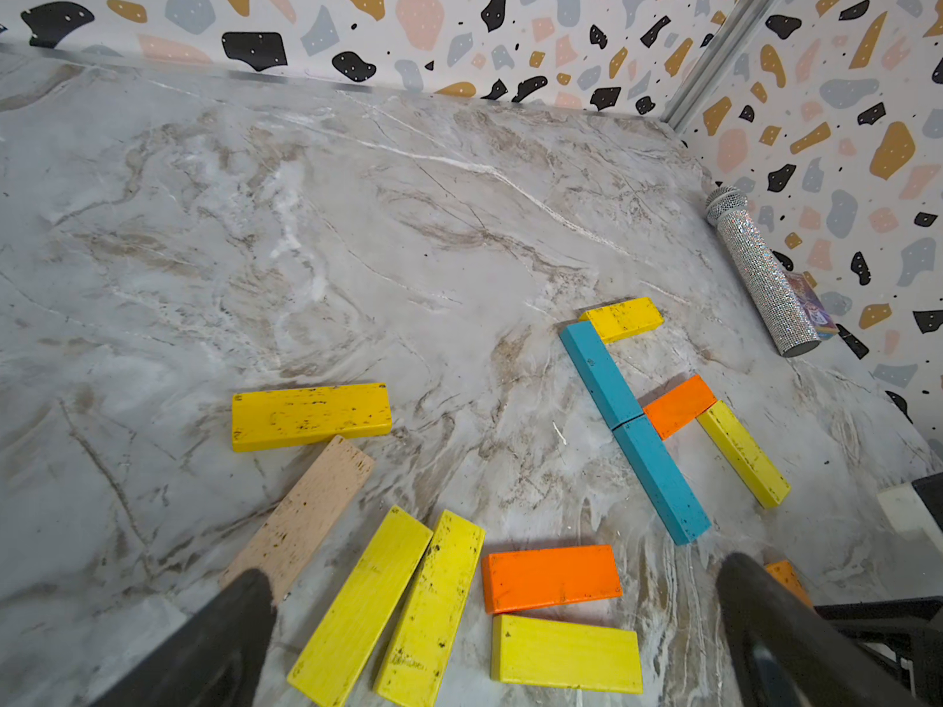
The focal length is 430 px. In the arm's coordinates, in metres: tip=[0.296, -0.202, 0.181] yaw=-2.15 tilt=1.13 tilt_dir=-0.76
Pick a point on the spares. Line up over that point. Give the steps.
Spares: pixel (391, 607)
Where the gripper would land: (367, 638)
Error right in the image ≈ 0.011 m
Error up in the image ≈ 0.012 m
Image right, in the arm's axes = (cos(yaw), sin(yaw)) = (cos(-2.15), sin(-2.15)) = (-0.547, -0.837)
Image up, in the arm's axes = (-sin(yaw), cos(yaw)) = (0.837, -0.547)
Move = error right × image right + error up × image up = 0.011 × (-0.547, -0.837) + 0.012 × (0.837, -0.547) = (0.004, -0.016) m
Goal = tip + move = (0.296, -0.202) + (0.004, -0.016) = (0.300, -0.218) m
Length of the move = √(0.004² + (-0.016)²) = 0.016 m
Lined up to begin with (within 0.02 m)? 0.016 < 0.02, so yes
